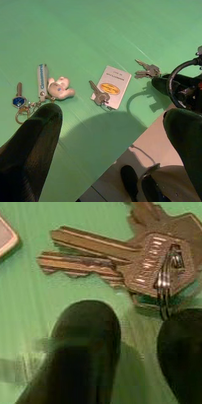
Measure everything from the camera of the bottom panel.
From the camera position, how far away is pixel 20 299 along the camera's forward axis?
125 mm

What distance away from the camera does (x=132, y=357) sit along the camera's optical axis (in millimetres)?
112

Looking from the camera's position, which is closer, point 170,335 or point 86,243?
point 170,335

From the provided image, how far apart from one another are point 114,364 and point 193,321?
23 millimetres

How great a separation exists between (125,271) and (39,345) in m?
0.032

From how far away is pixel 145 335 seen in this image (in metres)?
0.114

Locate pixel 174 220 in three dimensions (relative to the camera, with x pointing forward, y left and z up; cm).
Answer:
(12.2, -2.2, 2.5)

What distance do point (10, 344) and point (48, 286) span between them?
20mm

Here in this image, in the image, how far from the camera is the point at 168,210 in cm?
12.7

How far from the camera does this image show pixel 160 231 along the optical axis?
122mm

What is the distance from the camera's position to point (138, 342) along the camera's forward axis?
0.373ft

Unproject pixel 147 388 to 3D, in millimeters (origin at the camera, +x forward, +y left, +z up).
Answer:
(108, -12, -22)

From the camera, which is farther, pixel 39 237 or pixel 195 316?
pixel 39 237

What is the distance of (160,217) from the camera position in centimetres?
12.4

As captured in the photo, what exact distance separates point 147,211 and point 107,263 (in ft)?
0.069

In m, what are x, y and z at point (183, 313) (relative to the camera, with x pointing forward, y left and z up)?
(0.112, -0.022, -0.003)

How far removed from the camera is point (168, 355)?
0.103m

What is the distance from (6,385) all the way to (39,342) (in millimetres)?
15

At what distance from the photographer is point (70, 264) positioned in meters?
0.124
